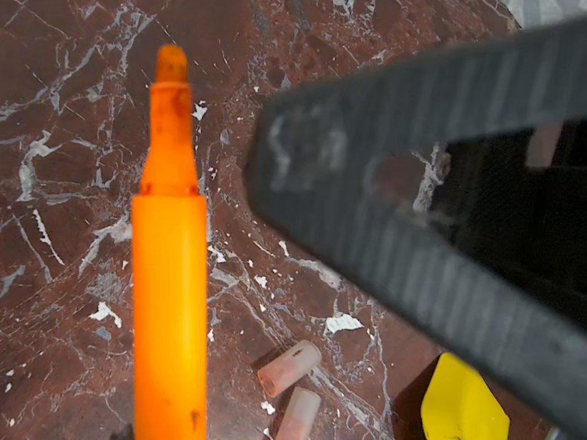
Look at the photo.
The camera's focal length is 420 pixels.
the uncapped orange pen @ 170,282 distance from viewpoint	2.9 in
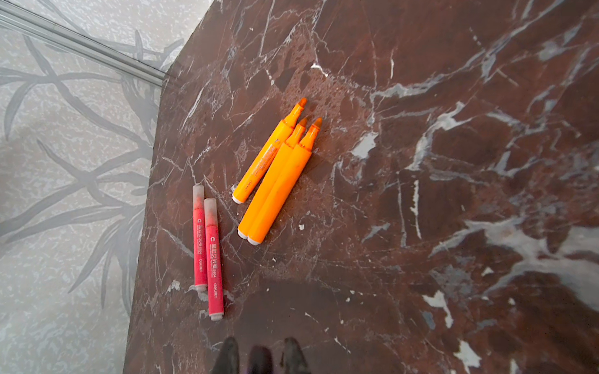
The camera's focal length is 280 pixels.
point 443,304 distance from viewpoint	6.2 in
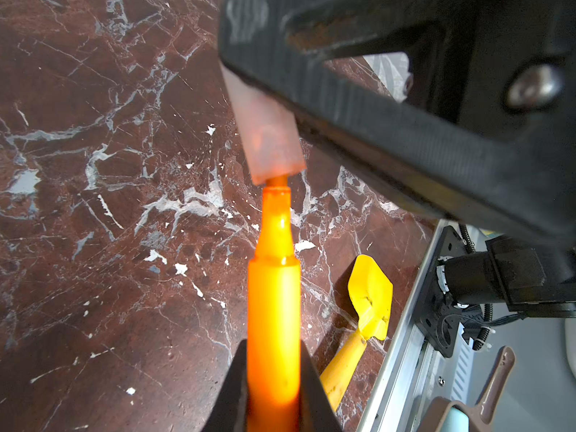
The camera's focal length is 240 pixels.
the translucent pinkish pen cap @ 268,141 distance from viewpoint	2.5 in
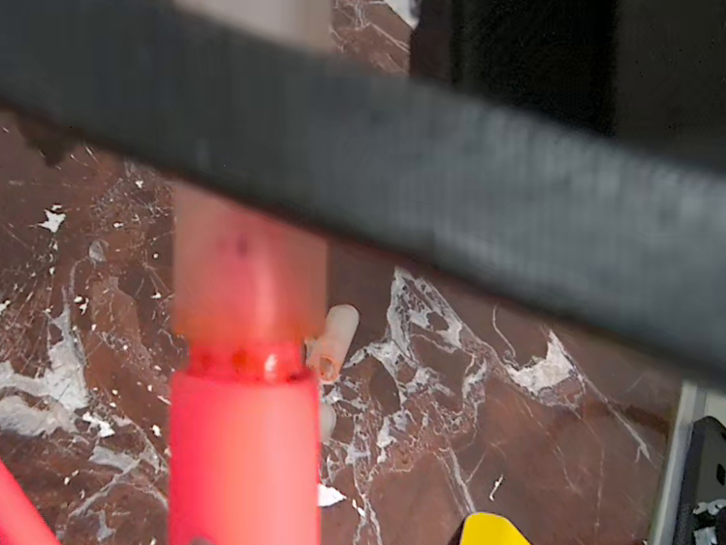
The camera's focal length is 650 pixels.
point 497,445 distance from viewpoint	13.8 in
